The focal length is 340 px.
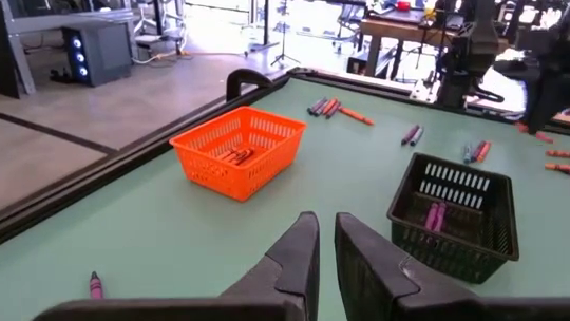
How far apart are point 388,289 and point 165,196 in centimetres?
39.6

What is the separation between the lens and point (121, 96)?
2421 mm

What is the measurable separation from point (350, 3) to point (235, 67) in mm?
1248

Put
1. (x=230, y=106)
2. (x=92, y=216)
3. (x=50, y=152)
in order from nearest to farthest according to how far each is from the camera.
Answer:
(x=92, y=216) → (x=230, y=106) → (x=50, y=152)

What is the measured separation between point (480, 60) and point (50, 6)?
2848mm

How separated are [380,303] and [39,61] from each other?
358.2cm

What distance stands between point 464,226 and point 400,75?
7.825 ft

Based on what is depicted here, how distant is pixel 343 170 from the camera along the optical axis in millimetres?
497

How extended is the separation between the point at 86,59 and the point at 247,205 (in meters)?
2.535

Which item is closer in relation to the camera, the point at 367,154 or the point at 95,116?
the point at 367,154

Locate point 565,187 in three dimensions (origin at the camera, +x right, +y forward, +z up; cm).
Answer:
(42.0, 49.4, -4.0)

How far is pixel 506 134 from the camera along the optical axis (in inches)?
25.21

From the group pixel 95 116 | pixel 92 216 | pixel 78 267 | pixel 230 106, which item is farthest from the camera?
pixel 95 116

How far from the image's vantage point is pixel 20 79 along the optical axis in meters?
2.319

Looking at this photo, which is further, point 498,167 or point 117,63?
point 117,63

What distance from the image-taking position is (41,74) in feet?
8.822

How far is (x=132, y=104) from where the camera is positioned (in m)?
2.325

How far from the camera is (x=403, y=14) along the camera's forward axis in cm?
200.8

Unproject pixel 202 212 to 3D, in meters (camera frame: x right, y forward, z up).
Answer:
(-0.096, 0.398, -0.061)

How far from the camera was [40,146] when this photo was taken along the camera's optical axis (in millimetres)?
1810

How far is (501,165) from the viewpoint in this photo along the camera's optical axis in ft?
1.769

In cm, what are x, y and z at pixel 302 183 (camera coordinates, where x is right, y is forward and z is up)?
(2.4, 46.2, -3.1)

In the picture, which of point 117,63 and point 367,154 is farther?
point 117,63
